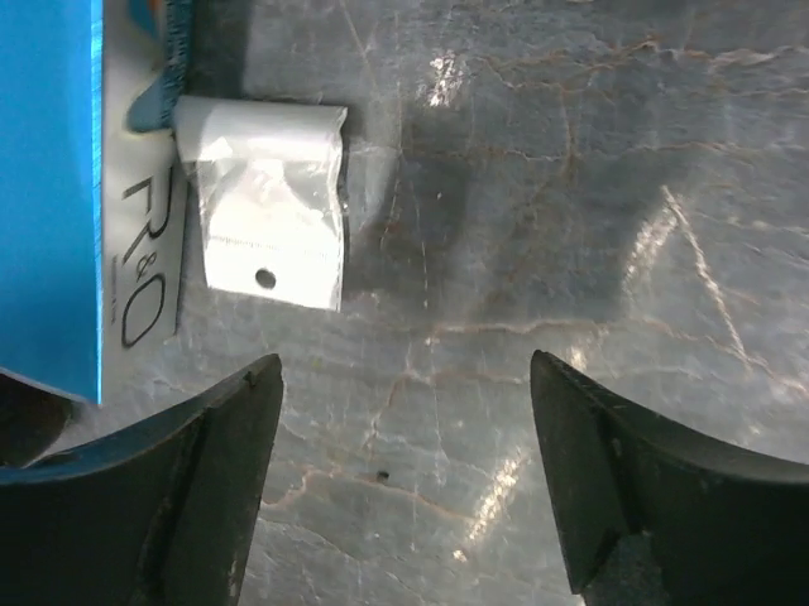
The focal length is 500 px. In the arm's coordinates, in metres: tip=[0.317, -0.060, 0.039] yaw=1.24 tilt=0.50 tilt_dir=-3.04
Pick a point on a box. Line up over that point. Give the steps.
Box: at (94, 192)
Where the gripper would land: (422, 329)
Gap right in the picture ≈ -0.074 m
Gap up in the picture ≈ 0.054 m
Picture right, in the arm's axes = (cos(yaw), sin(yaw)) = (cos(1.24), sin(1.24)) = (0.325, 0.946)
Picture up, in the arm's axes = (-sin(yaw), cos(yaw)) = (-0.946, 0.325)
Move = gap right × picture right + gap up × picture up = -0.074 × (0.325, 0.946) + 0.054 × (-0.946, 0.325) = (-0.075, -0.052) m
Goal = tip + move = (0.317, -0.060) + (-0.075, -0.052) = (0.242, -0.112) m
Distance to move = √((-0.075)² + (-0.052)²) = 0.091 m
Lined up before the move (within 0.02 m)? 0.091 ≥ 0.02, so no
